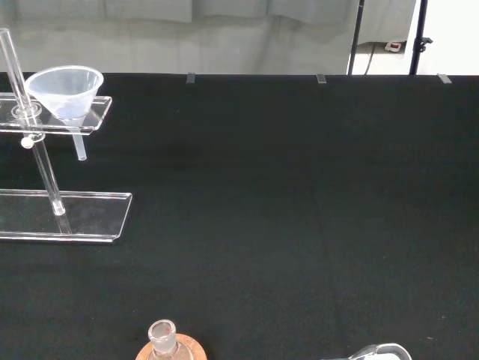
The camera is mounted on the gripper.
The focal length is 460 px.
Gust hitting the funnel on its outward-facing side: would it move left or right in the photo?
right
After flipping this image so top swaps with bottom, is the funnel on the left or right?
left
